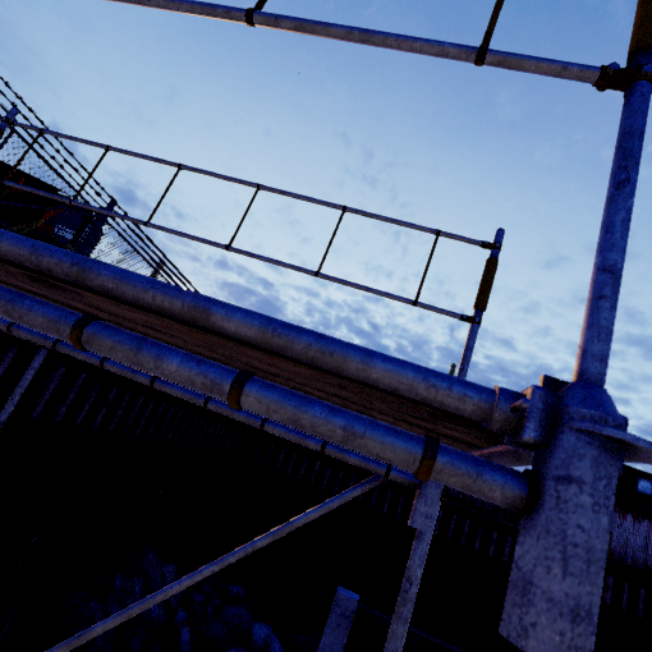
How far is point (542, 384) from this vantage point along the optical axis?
0.71m

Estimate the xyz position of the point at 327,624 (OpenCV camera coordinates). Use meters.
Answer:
(0.05, 7.73, 10.57)

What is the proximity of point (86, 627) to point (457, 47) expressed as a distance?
11832 millimetres

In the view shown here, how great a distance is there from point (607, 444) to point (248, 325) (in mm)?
623

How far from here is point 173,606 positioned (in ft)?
37.5

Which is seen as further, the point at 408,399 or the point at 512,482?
the point at 408,399

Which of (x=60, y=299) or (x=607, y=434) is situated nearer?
(x=607, y=434)

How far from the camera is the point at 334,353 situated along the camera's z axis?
74 cm

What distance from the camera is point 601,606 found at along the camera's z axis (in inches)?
549

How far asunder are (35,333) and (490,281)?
9.07 ft

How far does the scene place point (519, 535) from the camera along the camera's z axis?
0.63 m

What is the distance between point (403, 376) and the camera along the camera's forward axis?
2.34ft

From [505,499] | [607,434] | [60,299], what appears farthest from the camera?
[60,299]

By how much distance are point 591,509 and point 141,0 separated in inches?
63.4

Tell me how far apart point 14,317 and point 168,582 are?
13.7m

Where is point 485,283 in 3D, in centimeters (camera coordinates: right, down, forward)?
(92, -24, 235)

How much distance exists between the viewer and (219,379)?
2.44 feet

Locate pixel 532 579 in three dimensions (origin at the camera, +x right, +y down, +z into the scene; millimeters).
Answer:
(292, 359, 574)

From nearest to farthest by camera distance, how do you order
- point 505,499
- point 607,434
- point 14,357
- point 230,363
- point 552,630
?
1. point 552,630
2. point 607,434
3. point 505,499
4. point 230,363
5. point 14,357

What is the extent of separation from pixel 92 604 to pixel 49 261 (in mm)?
11325

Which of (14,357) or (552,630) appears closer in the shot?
(552,630)

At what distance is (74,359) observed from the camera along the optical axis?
7.08 meters

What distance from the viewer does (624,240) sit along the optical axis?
0.76 meters
